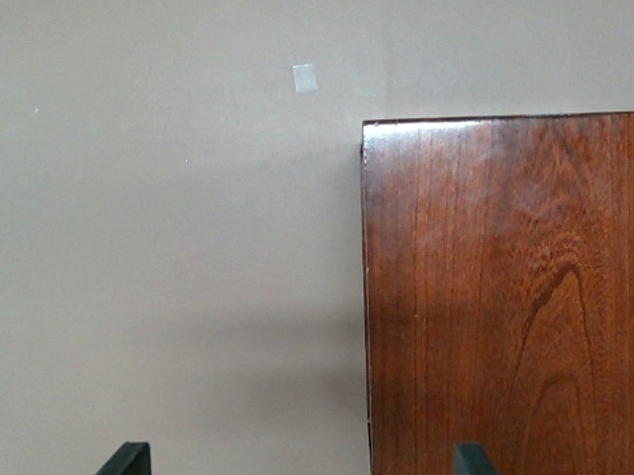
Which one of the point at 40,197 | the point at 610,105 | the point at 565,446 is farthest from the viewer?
the point at 40,197

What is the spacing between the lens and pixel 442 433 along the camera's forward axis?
1.329 ft

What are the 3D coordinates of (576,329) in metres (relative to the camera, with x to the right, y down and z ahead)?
(0.204, 0.072, 0.392)

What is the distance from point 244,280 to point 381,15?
33.9 cm

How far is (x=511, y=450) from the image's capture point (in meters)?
0.404

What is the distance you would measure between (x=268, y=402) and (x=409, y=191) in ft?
1.177

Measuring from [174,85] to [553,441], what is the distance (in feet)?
1.732

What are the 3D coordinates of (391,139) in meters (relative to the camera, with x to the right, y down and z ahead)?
(0.056, -0.073, 0.388)

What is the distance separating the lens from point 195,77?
0.597m

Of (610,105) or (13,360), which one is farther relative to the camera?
(13,360)

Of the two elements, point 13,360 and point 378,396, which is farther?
point 13,360

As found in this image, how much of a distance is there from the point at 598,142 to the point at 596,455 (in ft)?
0.821

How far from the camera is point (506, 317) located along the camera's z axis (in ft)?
1.294

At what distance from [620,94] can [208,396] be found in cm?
59.7

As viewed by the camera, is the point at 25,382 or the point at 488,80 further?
the point at 25,382

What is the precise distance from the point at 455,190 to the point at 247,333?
335mm

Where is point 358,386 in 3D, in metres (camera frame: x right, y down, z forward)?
(0.051, 0.182, 0.617)

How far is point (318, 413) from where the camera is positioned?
2.044ft

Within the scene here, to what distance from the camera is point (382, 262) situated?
39.6 cm

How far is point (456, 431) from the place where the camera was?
0.404m

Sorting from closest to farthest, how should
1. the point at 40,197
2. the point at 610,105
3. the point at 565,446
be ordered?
the point at 565,446 < the point at 610,105 < the point at 40,197

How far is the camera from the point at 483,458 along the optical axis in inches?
5.24

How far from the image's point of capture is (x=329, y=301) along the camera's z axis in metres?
0.611
